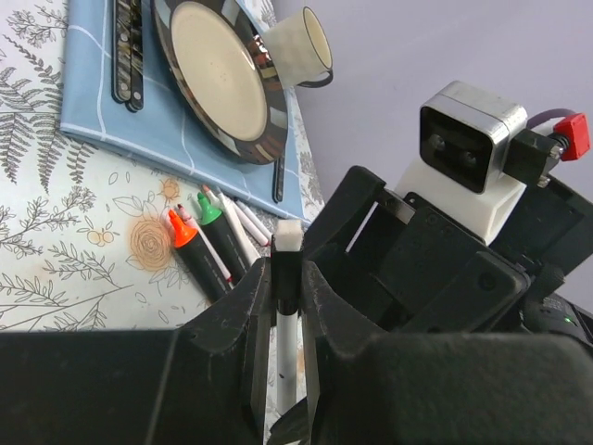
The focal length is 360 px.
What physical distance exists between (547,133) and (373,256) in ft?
0.33

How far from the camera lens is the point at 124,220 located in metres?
0.27

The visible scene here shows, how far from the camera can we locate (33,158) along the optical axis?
22.2cm

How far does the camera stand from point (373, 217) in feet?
0.67

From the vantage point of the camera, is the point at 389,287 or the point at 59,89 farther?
the point at 59,89

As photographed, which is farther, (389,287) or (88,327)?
(88,327)

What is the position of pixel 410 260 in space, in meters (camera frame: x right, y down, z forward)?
(0.060, 0.018, 0.181)

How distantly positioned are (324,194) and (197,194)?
1.172 ft

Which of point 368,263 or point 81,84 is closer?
point 368,263

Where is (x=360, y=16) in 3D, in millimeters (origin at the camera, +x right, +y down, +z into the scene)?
(122, -358, 615)

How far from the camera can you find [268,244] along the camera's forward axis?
42.5 centimetres

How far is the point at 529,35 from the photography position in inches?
20.02

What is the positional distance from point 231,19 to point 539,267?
420 millimetres

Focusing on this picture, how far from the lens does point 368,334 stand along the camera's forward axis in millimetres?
77

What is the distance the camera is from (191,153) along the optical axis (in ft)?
1.10

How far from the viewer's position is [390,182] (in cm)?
60.5

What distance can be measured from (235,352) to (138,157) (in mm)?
263
